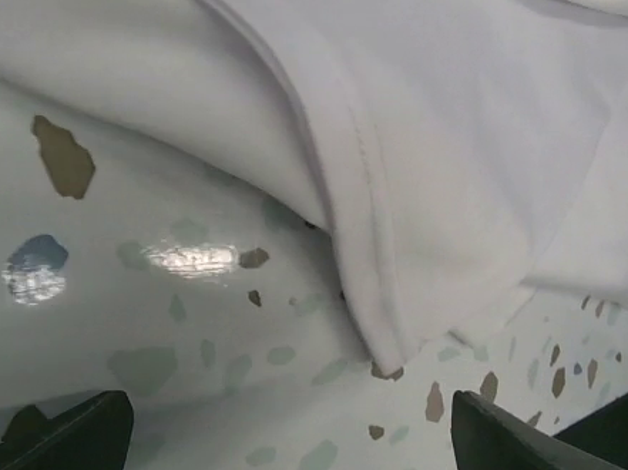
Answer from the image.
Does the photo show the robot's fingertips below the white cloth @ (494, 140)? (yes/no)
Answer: Yes.
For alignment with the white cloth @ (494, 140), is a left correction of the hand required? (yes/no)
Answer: no
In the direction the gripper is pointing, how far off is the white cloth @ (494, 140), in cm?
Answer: 9.2cm forward.
